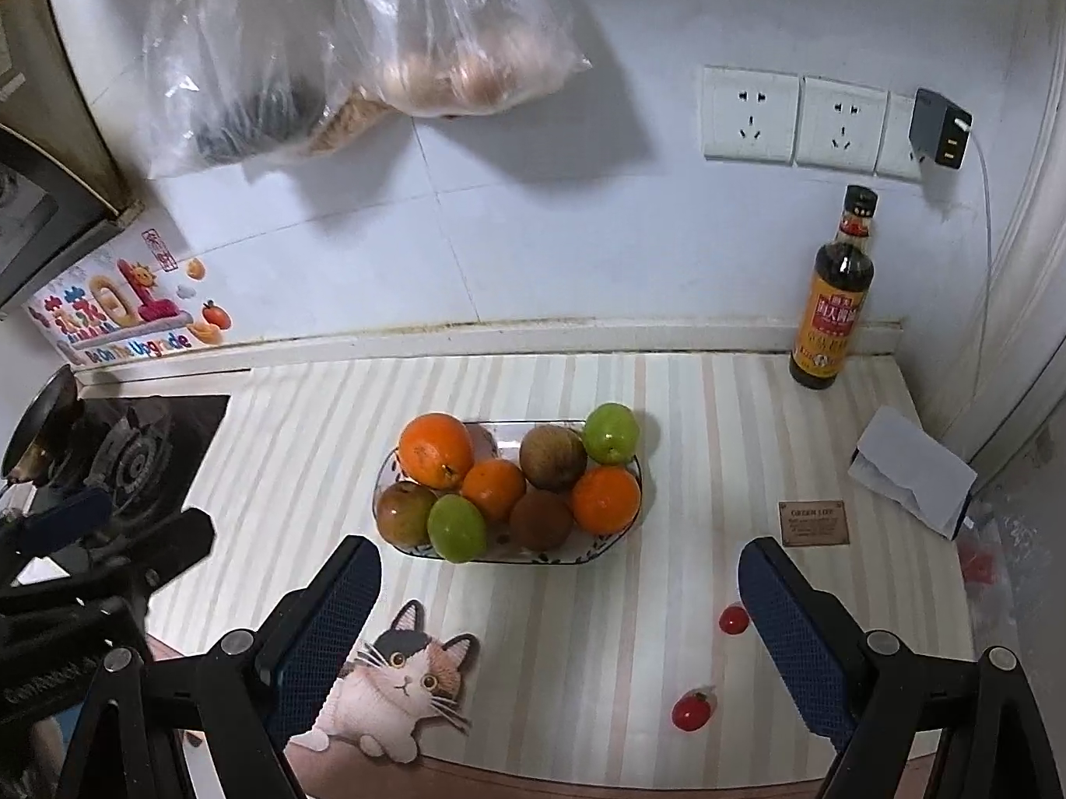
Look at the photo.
A tool is carried from the soy sauce bottle near (843, 268) straight over to the brown kiwi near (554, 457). Does it head right or left in the picture?

left

If the small brown card near (809, 524) tows the brown kiwi behind it, which way is the pair heading in the image, left or right?

right

